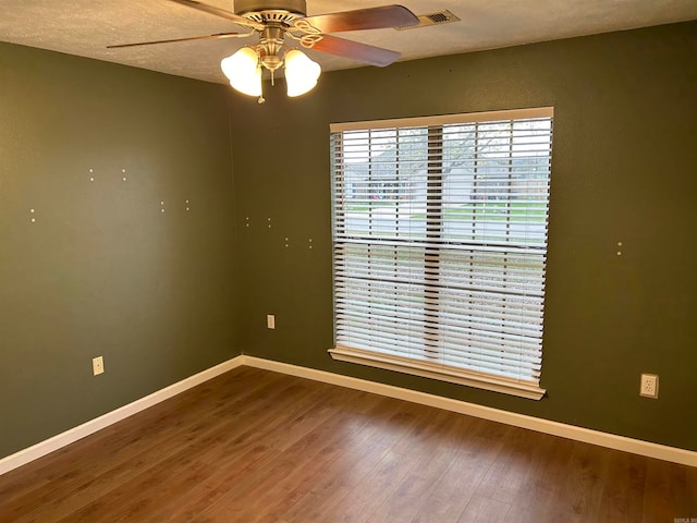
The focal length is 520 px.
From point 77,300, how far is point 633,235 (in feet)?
10.5

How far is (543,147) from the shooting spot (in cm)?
298

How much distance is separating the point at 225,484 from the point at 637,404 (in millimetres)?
2279

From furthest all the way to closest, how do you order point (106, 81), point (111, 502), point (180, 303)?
point (180, 303), point (106, 81), point (111, 502)

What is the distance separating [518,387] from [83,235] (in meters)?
2.79

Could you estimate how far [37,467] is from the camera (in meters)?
2.87

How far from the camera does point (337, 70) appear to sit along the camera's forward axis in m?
3.54

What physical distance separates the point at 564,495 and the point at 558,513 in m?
0.16

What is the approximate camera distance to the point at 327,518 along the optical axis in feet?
7.96

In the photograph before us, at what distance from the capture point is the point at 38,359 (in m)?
2.96

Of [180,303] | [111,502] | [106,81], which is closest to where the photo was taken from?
[111,502]

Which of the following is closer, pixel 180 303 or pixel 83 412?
pixel 83 412

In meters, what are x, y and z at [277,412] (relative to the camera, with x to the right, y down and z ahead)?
(-0.48, 1.01, 3.50)

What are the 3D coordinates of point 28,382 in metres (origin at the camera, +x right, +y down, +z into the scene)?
(-1.79, 0.68, 2.92)

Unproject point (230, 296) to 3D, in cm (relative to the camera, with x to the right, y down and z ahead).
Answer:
(-96, 29, 423)

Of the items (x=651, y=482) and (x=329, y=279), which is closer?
(x=651, y=482)

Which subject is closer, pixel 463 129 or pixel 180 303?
pixel 463 129

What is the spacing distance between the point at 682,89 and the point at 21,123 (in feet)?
11.2

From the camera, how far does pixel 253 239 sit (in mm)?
4141

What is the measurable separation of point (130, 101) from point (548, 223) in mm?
2685

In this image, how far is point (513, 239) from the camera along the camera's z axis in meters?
3.12

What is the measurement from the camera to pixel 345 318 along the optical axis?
12.7ft

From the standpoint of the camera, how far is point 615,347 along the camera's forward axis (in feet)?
9.58
